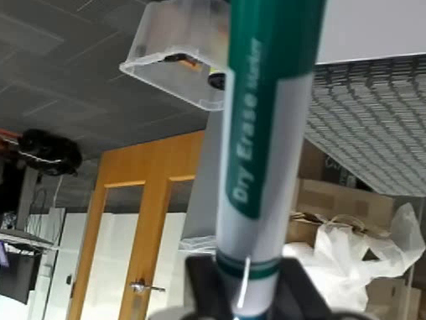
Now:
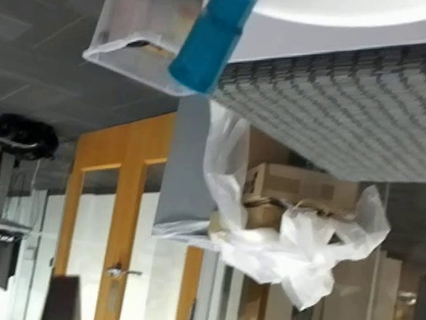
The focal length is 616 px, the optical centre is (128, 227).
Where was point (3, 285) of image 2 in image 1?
[23, 300]
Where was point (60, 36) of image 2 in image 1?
[94, 51]
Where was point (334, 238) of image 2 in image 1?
[368, 255]
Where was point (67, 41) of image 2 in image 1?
[100, 56]
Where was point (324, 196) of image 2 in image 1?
[359, 212]
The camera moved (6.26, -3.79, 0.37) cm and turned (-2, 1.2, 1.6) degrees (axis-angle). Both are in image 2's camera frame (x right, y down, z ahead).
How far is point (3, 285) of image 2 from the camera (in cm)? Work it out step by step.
Match in image 1: (23, 300)
Lens distortion: small
Corrected for the turn = (23, 300) rotated by (2, -1.2, -1.6) degrees = (12, 282)
Parallax in x = 12 − 3 = 9 px, too small to triangulate
Depth by eye ≈ 603.2 cm
